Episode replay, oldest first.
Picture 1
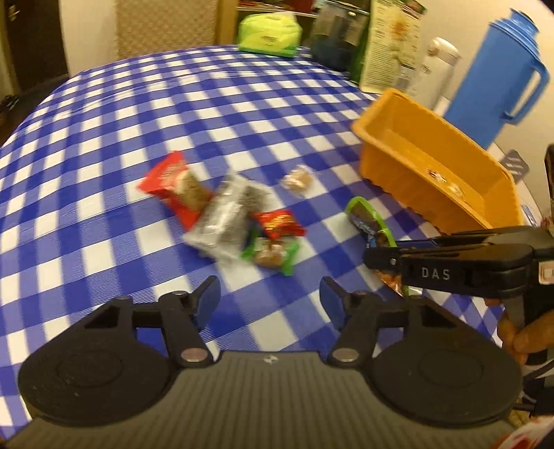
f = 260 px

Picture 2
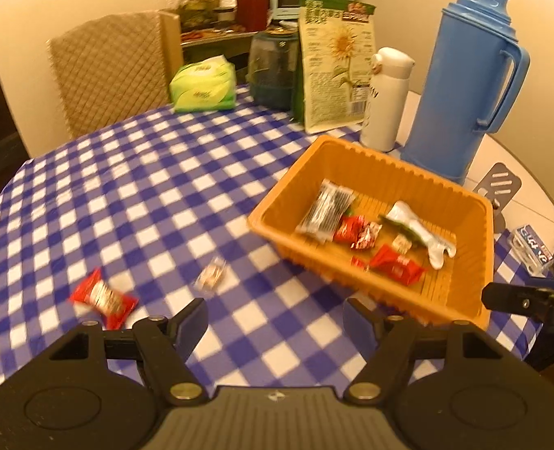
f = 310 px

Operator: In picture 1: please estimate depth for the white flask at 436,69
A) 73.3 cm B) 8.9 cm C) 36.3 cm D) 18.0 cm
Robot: C
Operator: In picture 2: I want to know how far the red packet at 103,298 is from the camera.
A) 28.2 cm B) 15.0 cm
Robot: A
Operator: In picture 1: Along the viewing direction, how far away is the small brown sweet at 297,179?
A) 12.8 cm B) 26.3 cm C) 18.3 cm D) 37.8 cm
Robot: B
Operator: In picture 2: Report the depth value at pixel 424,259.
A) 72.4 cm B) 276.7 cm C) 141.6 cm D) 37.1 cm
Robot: D
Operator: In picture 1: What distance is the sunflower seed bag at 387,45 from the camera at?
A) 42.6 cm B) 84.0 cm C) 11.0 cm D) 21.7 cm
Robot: A
